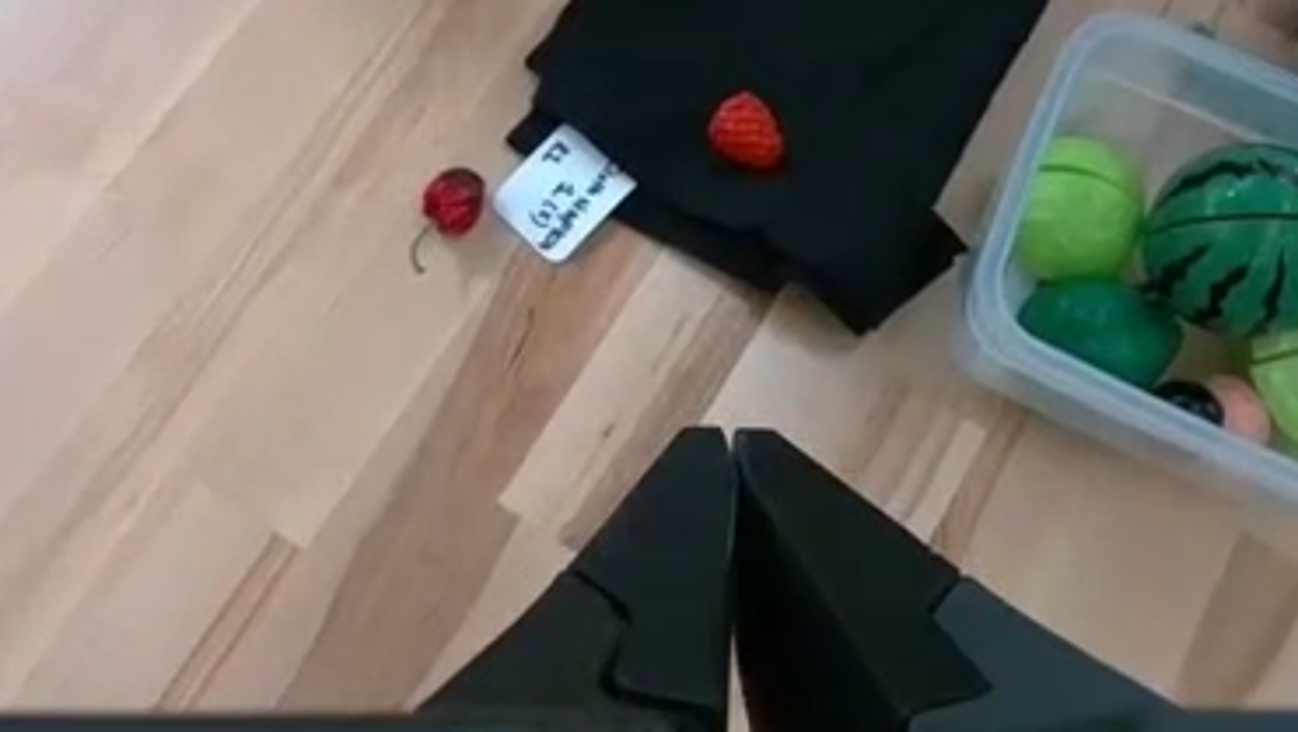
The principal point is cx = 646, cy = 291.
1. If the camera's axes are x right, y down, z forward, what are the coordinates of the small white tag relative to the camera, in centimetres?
[-3.0, -3.6, 41.1]
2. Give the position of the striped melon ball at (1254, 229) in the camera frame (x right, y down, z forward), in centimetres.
[18.5, -1.8, 34.1]
